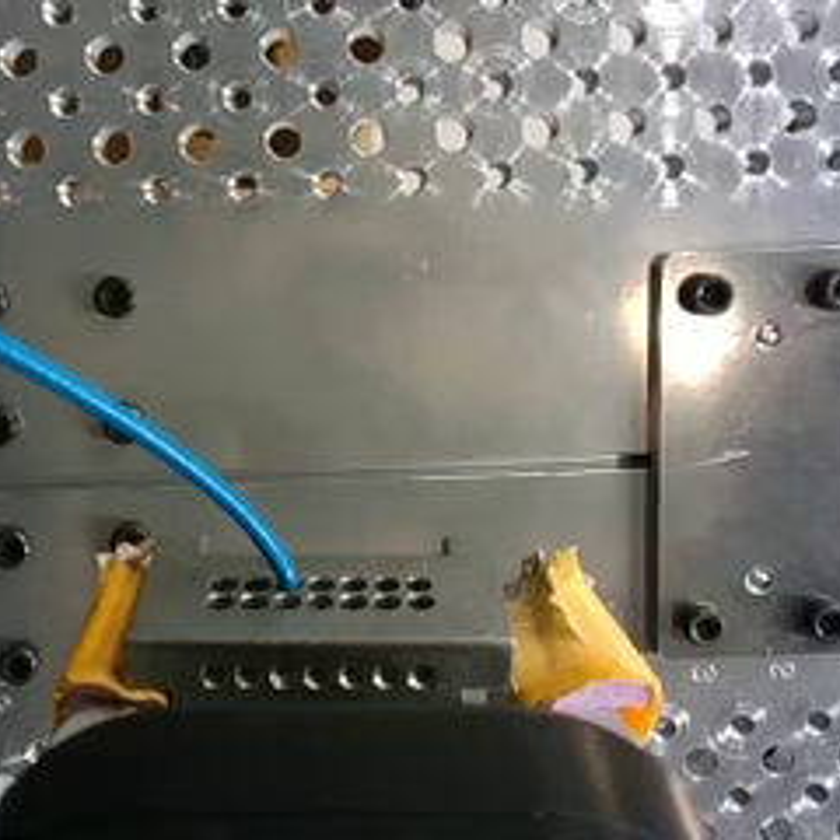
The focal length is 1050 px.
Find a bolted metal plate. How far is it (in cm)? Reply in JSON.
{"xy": [757, 376], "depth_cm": 25.2}
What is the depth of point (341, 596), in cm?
11.5
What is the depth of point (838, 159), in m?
0.248
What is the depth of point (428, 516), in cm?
26.2
